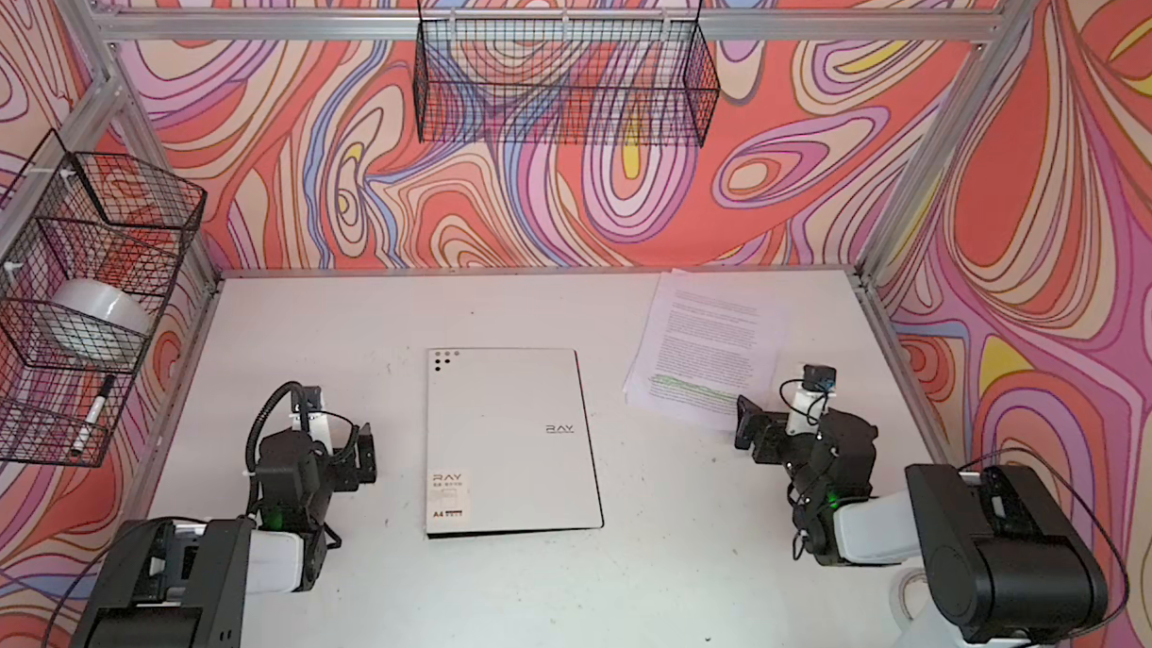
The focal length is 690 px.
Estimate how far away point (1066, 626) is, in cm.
48.7
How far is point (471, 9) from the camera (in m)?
0.93
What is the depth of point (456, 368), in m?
1.09
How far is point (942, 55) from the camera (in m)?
0.98
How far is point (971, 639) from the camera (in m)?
0.50
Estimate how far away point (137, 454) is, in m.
1.04
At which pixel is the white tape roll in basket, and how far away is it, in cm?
(92, 304), 74.7 cm
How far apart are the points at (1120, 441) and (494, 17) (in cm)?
88.1
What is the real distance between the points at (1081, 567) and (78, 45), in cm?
119.1
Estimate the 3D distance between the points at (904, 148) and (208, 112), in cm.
107.9
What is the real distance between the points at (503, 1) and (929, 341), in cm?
84.1
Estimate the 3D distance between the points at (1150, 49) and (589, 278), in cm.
78.2
